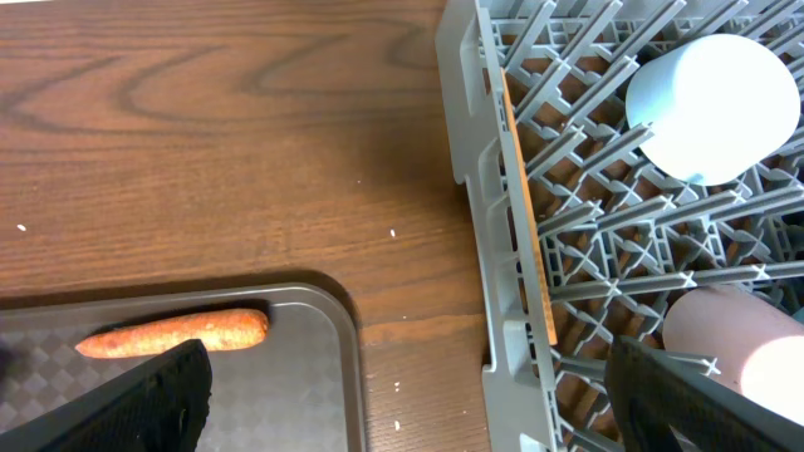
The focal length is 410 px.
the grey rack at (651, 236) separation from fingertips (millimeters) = 332
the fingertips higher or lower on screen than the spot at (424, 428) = higher
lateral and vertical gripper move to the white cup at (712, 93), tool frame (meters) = 0.222 to the right, 0.036 up
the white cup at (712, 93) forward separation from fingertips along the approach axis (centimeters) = 23.0
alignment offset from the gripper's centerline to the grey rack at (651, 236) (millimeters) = 215 to the right, 82 down
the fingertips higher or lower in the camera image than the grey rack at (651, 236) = lower
